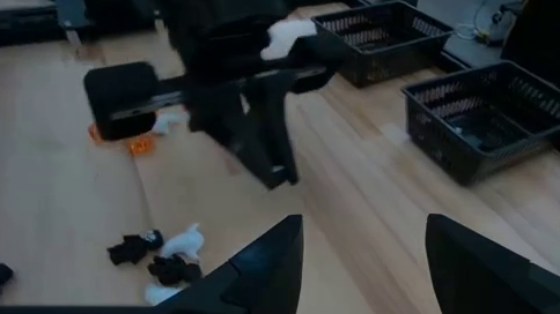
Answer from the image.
With respect to the gripper tips, the lateral displacement of the black bin at (488, 114) is 171 millimeters to the right.
The gripper's remaining advance to be level with the black bin at (488, 114) is 327 millimeters.
